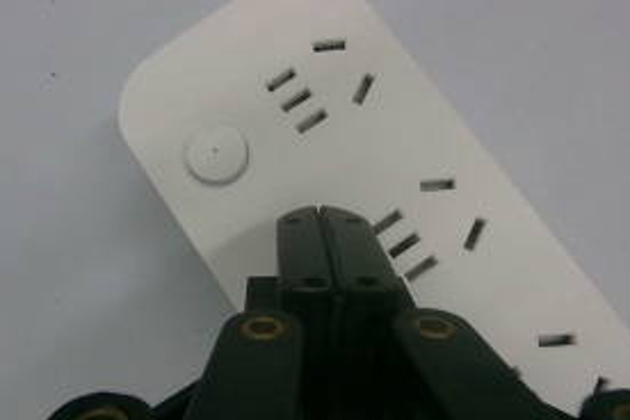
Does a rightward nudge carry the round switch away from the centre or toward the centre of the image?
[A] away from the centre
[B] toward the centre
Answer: [B] toward the centre
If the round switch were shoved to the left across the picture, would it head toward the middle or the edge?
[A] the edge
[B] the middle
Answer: [A] the edge
